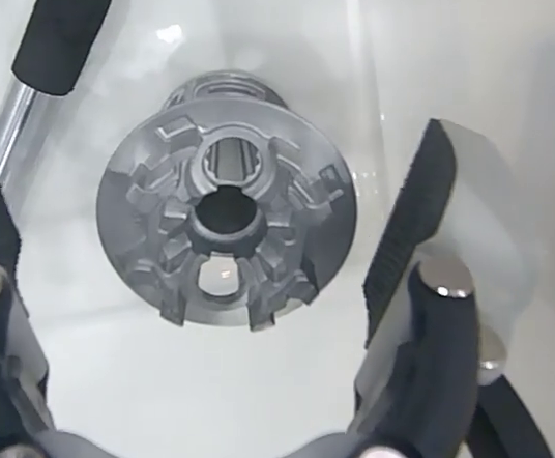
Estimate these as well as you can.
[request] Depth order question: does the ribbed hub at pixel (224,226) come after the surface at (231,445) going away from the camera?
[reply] no
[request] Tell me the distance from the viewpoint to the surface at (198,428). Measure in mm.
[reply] 240 millimetres
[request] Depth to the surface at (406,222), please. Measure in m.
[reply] 0.101 metres
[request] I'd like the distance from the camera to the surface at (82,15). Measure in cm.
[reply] 12.7 centimetres
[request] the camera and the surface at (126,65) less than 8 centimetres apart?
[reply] no
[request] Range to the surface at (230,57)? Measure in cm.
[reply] 15.2 centimetres
